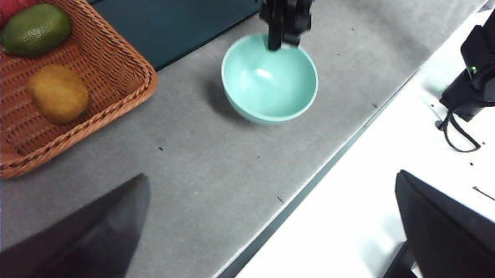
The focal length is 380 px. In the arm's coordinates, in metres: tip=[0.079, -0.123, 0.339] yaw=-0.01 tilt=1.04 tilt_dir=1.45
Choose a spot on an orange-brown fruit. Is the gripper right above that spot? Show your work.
Orange-brown fruit: at (58, 93)
Spot straight below the gripper: below the image
Error right in the image ≈ -0.196 m
Error up in the image ≈ 0.206 m
Image right, in the arm's axes = (cos(yaw), sin(yaw)) = (cos(-0.01), sin(-0.01)) = (1.000, -0.010)
Image up, in the arm's axes = (-sin(yaw), cos(yaw)) = (0.010, 1.000)
Move = error right · image right + error up · image up = -0.196 · (1.000, -0.010) + 0.206 · (0.010, 1.000) = (-0.194, 0.208) m
Target = tip + move = (0.079, -0.123) + (-0.194, 0.208) = (-0.115, 0.085) m
Length of the move = √((-0.194)² + 0.208²) = 0.284 m
Lined up (within 0.02 m)? 0.284 ≥ 0.02, so no
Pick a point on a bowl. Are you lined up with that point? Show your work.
Bowl: at (269, 79)
Spot straight below the gripper: below the image
Error right in the image ≈ 0.045 m
Error up in the image ≈ 0.289 m
Image right, in the arm's axes = (cos(yaw), sin(yaw)) = (cos(-0.01), sin(-0.01)) = (1.000, -0.010)
Image up, in the arm's axes = (-sin(yaw), cos(yaw)) = (0.010, 1.000)
Move = error right · image right + error up · image up = 0.045 · (1.000, -0.010) + 0.289 · (0.010, 1.000) = (0.048, 0.289) m
Target = tip + move = (0.079, -0.123) + (0.048, 0.289) = (0.127, 0.166) m
Length of the move = √(0.048² + 0.289²) = 0.293 m
Lined up (within 0.02 m)? 0.293 ≥ 0.02, so no
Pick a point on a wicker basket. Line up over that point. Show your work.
Wicker basket: at (125, 70)
Spot straight below the gripper: below the image
Error right in the image ≈ -0.139 m
Error up in the image ≈ 0.260 m
Image right, in the arm's axes = (cos(yaw), sin(yaw)) = (cos(-0.01), sin(-0.01)) = (1.000, -0.010)
Image up, in the arm's axes = (-sin(yaw), cos(yaw)) = (0.010, 1.000)
Move = error right · image right + error up · image up = -0.139 · (1.000, -0.010) + 0.260 · (0.010, 1.000) = (-0.136, 0.261) m
Target = tip + move = (0.079, -0.123) + (-0.136, 0.261) = (-0.057, 0.138) m
Length of the move = √((-0.136)² + 0.261²) = 0.294 m
Already lined up (within 0.02 m)? 0.294 ≥ 0.02, so no
